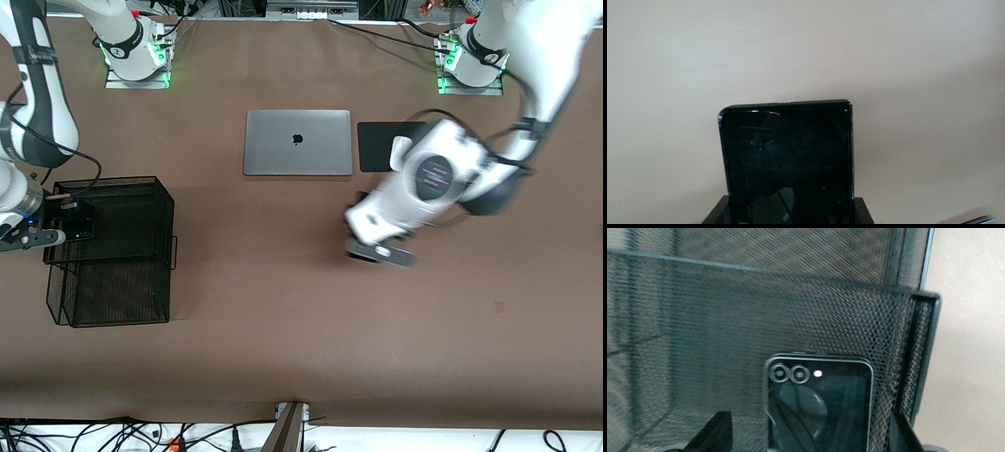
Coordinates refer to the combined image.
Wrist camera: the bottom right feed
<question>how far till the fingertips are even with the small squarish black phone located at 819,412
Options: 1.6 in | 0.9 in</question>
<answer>0.9 in</answer>
